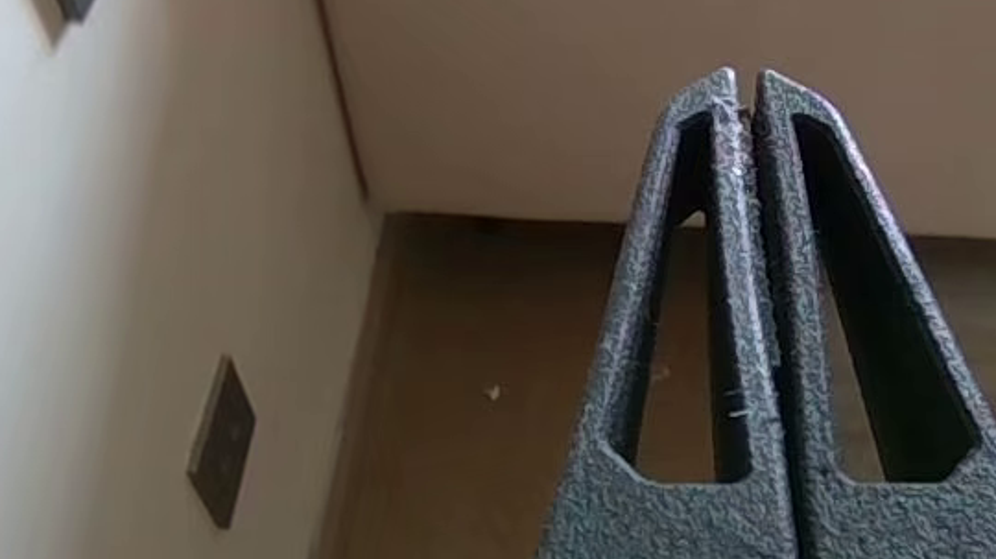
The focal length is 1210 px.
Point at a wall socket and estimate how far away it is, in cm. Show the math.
Pixel: (227, 421)
Opposite edges: (206, 508), (239, 376)
Size in the image = √((239 - 206)² + (508 - 376)²) = 136 px
Real size ≈ 8.6 cm
Distance = focal length × real size / size in the image = 1210 × 8.6 / 136 = 76.5 cm
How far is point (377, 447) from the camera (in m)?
1.177
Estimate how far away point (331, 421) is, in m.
1.084
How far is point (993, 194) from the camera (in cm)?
112.3
